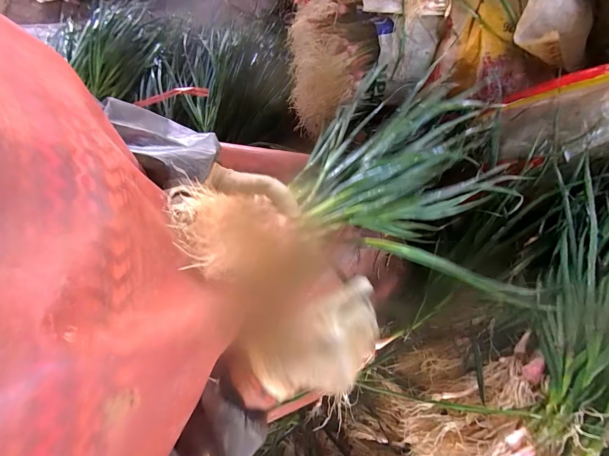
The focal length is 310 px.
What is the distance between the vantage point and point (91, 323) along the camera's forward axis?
156 mm

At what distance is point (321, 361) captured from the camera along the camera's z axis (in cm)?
26.8

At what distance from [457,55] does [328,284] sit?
0.54 m

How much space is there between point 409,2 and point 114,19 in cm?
77.2

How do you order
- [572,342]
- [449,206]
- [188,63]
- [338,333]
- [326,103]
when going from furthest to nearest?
[188,63] → [326,103] → [449,206] → [572,342] → [338,333]

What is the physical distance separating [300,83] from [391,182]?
13.23 inches

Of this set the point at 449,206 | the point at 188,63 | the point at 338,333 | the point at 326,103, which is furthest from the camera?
the point at 188,63

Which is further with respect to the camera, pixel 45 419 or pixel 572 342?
pixel 572 342

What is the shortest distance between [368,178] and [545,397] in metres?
0.30

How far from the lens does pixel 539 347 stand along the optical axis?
36.1 cm

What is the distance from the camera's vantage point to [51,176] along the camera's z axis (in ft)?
0.54

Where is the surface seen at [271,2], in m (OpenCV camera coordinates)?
(-0.106, -0.729, 0.994)

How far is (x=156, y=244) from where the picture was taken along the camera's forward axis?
226mm

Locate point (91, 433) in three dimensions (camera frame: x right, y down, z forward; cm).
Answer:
(-10.4, 10.0, 15.0)

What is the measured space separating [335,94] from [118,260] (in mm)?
495

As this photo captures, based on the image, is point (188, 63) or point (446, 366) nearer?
point (446, 366)

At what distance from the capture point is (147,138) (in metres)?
0.33

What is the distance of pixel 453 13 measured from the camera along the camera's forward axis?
0.56 metres

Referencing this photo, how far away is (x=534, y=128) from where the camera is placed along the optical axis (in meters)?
0.49

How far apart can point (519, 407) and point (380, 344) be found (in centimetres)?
15.8

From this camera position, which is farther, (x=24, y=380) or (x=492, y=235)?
(x=492, y=235)

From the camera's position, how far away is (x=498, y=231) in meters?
0.45

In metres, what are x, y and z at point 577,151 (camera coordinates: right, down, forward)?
(0.420, -0.119, 0.474)
